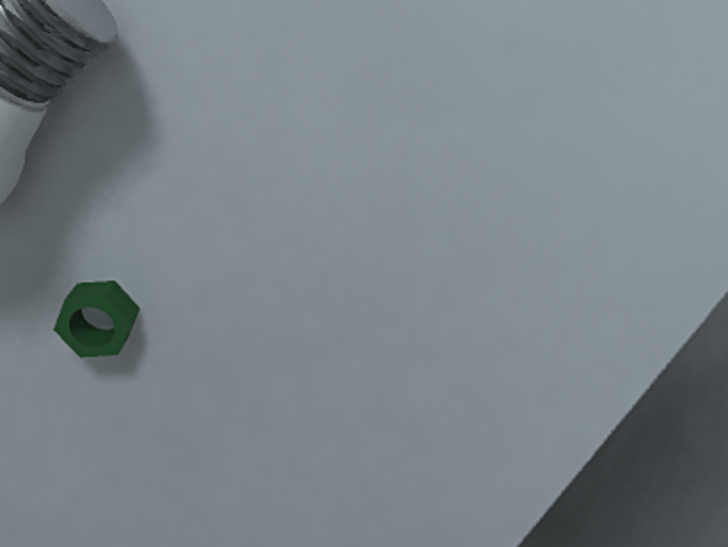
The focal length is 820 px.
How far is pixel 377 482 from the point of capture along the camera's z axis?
272 mm

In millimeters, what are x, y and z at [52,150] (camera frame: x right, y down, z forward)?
(-85, -34, 226)

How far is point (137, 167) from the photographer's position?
227 mm

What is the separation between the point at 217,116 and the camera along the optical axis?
22.0 centimetres

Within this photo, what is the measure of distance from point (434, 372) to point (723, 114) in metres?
0.112

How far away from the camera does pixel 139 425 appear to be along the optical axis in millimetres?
265

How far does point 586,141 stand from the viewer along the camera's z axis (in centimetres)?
22.0

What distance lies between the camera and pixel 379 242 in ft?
0.771

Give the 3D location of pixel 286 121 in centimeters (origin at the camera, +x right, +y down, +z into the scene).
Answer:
(-2.1, -4.1, 22.0)

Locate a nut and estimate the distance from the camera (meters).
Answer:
(91,334), 0.246 meters

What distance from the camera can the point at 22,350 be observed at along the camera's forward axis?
0.832ft

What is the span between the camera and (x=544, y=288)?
0.788 feet
